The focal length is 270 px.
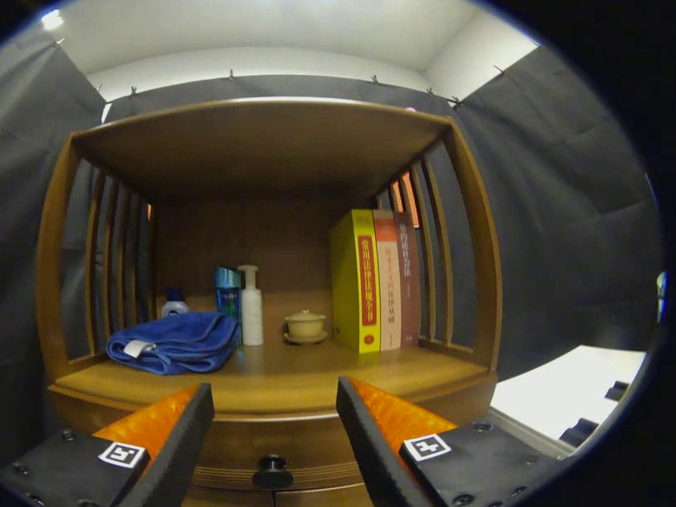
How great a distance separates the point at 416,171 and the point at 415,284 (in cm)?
24.6

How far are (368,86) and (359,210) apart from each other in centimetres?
131.6

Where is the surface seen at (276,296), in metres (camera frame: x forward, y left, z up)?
(0.590, 0.137, -0.111)

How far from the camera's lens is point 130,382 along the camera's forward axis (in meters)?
0.223

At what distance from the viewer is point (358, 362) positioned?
1.256 feet

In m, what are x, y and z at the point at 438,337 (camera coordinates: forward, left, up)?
(0.431, -0.183, -0.160)

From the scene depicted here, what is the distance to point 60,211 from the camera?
0.203 m

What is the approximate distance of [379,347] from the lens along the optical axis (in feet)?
1.469

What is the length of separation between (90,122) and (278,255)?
3.999ft

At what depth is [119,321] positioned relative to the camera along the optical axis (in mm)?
347

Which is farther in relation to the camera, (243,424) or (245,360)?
(245,360)

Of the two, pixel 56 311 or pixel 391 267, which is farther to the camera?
pixel 391 267

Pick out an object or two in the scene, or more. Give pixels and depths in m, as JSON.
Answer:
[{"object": "blue cap", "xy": [174, 303], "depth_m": 0.490}, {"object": "wooden cabinet", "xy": [265, 456], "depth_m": 0.197}, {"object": "saucer", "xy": [307, 341], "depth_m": 0.512}, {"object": "bench", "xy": [274, 381], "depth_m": 0.298}]

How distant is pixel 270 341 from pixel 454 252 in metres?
0.872

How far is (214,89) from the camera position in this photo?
1057mm

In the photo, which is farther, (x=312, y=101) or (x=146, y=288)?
(x=146, y=288)

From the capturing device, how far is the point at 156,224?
0.541 meters

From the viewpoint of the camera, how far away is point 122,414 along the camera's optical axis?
0.163 m
